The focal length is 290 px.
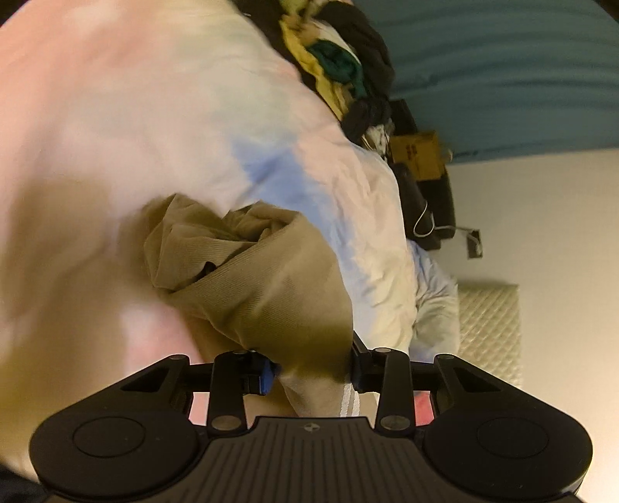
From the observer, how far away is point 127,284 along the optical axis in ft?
0.604

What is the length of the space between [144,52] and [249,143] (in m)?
0.176

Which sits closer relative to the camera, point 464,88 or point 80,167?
point 80,167

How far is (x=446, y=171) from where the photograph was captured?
1600mm

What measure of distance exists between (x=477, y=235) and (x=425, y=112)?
2.524ft

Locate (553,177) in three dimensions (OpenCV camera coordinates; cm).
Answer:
(152.7, -59.1, 128.5)

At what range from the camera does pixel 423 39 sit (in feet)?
3.118

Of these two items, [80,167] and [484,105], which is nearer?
[80,167]

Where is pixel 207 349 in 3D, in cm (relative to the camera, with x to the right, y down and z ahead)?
(-9.8, 7.3, 24.5)

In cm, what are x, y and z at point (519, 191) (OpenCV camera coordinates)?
(127.5, -49.2, 140.6)

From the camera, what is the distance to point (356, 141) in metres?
1.011

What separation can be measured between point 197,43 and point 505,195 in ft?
5.903

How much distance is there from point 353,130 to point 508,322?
43.08 inches

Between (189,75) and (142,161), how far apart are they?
0.127 meters

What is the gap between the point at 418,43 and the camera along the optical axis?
0.980 metres

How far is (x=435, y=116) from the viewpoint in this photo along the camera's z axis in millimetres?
1389

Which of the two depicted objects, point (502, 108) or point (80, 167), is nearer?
point (80, 167)

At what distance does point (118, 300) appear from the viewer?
6.96 inches

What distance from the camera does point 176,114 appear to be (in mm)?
241

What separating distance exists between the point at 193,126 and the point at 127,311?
0.199 m

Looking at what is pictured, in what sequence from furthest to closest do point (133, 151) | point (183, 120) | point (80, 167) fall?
point (183, 120)
point (133, 151)
point (80, 167)

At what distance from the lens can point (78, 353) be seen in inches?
5.71

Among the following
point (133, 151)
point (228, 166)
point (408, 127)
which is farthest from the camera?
point (408, 127)
